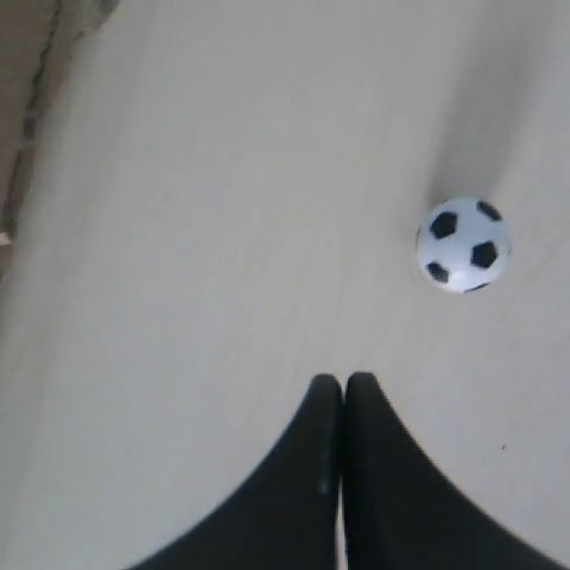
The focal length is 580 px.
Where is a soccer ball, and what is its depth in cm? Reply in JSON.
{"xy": [463, 238], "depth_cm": 20.8}
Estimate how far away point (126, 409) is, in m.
0.23
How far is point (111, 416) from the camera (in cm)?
22.7
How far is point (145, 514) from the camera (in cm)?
23.7
